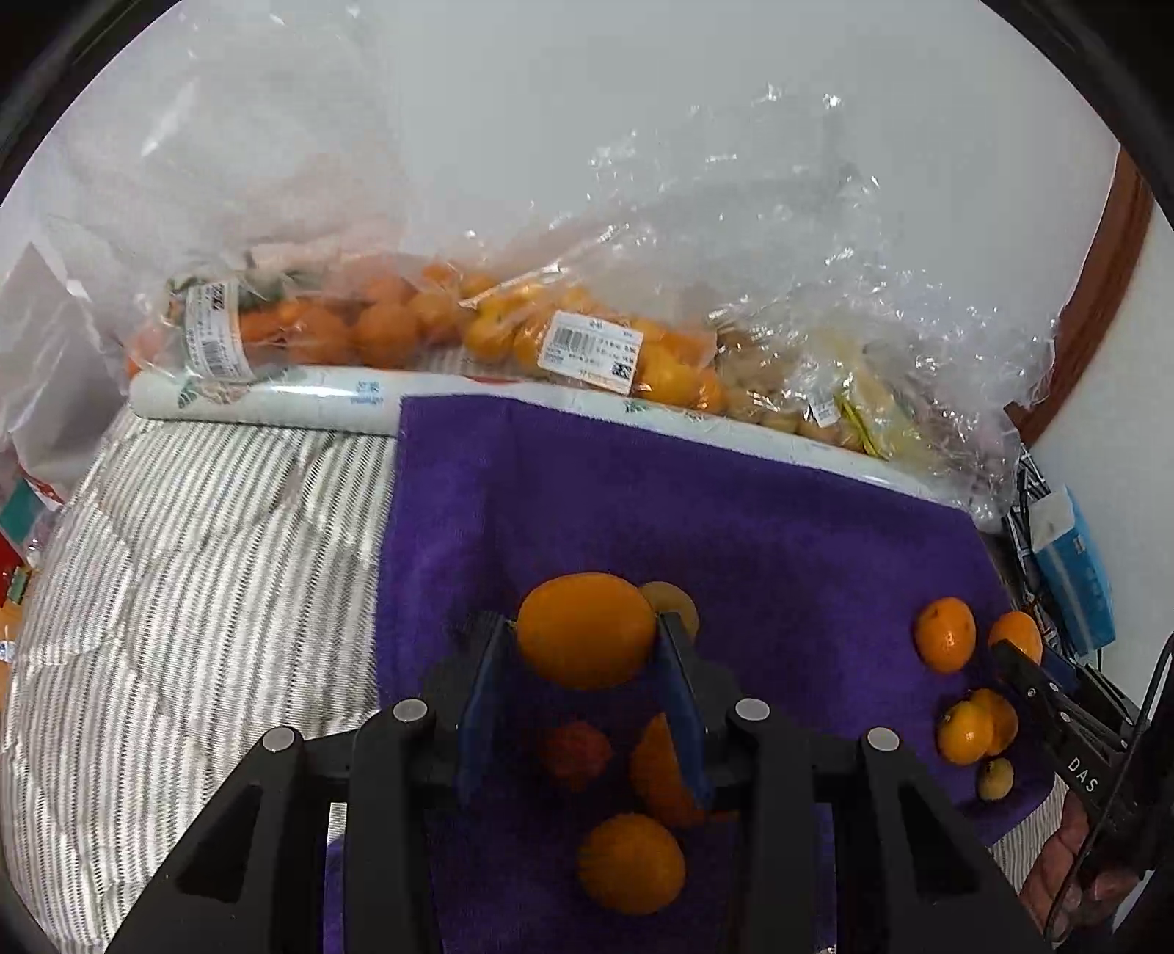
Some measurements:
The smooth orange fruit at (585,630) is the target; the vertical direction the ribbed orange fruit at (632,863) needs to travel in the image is up.
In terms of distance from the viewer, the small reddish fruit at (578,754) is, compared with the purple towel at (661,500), closer.
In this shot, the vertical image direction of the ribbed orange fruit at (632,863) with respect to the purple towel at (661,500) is down.
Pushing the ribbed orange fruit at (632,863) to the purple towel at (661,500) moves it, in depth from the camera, farther
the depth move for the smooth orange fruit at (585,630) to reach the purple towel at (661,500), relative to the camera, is farther
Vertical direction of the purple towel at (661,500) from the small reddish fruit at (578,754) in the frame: up
